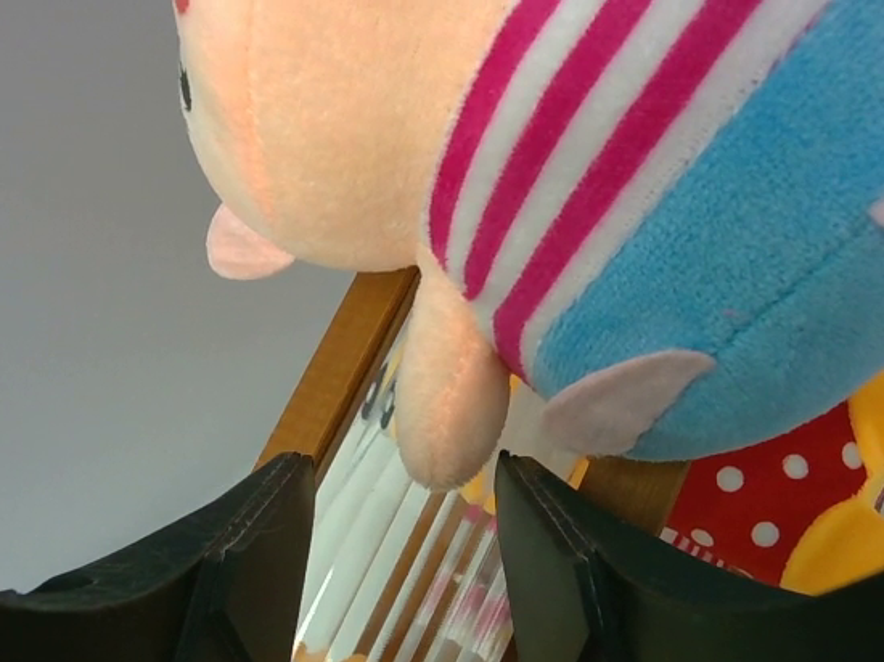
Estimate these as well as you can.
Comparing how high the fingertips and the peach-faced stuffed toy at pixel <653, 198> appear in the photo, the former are lower.
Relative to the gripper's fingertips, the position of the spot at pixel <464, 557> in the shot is lower.
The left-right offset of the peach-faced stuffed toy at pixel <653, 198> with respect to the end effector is 3.9cm to the right.
